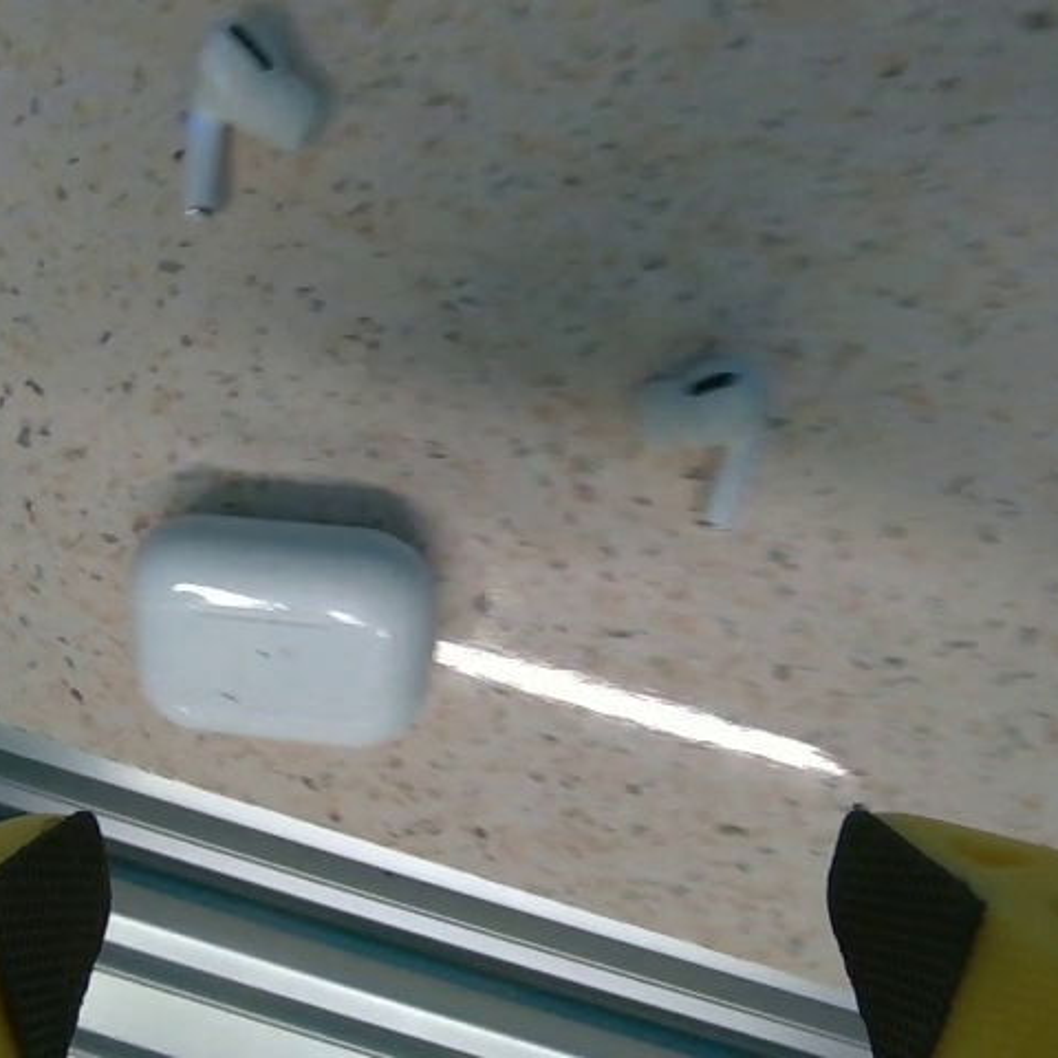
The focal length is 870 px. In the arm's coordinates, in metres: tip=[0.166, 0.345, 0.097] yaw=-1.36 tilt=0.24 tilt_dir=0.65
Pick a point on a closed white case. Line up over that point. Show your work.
Closed white case: pixel (281, 629)
Going straight down, the gripper lands at: (507, 610)
Offset right in the image ≈ -0.040 m
Offset up in the image ≈ 0.003 m
Image right, in the arm's axes = (cos(yaw), sin(yaw)) = (cos(-1.36), sin(-1.36)) = (0.209, -0.978)
Image up, in the arm's axes = (-sin(yaw), cos(yaw)) = (0.978, 0.209)
Move = offset right × image right + offset up × image up = -0.040 × (0.209, -0.978) + 0.003 × (0.978, 0.209) = (-0.005, 0.040) m
Goal = tip + move = (0.166, 0.345) + (-0.005, 0.040) = (0.161, 0.385) m
Distance to move = √((-0.005)² + 0.040²) = 0.040 m
Lined up already (within 0.02 m)? 0.040 ≥ 0.02, so no
